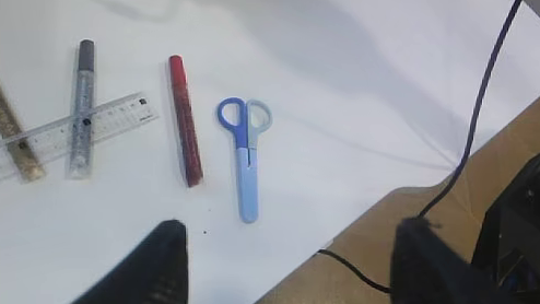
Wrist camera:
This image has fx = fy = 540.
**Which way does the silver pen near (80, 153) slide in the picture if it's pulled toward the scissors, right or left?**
right

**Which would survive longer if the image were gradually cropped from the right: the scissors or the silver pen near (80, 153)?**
the silver pen

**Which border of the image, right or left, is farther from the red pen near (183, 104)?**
right

